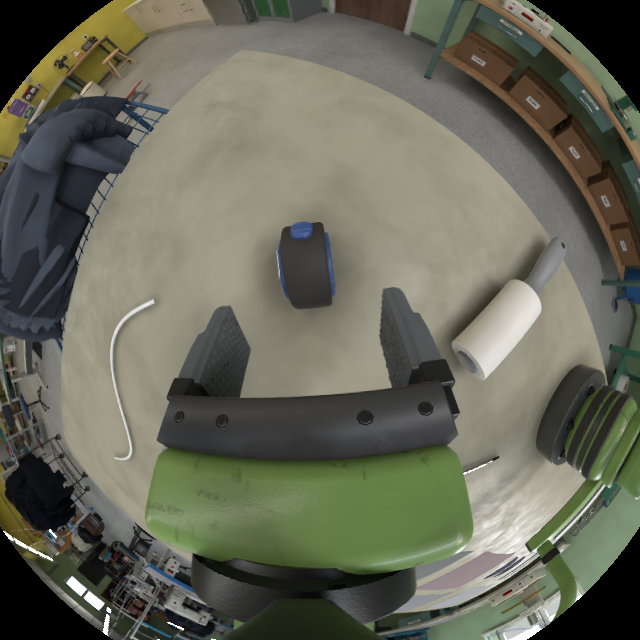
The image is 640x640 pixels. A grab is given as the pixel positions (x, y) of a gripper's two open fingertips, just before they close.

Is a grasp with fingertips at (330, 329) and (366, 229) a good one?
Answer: No

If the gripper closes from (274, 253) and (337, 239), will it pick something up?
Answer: Yes

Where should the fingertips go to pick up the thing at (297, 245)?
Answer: [[271, 271], [346, 263]]

